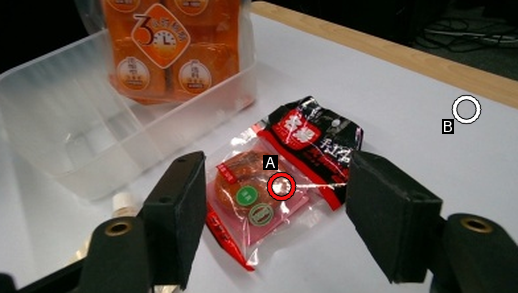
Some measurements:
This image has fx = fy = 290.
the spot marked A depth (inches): 8.9
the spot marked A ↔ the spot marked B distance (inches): 7.9
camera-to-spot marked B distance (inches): 11.0
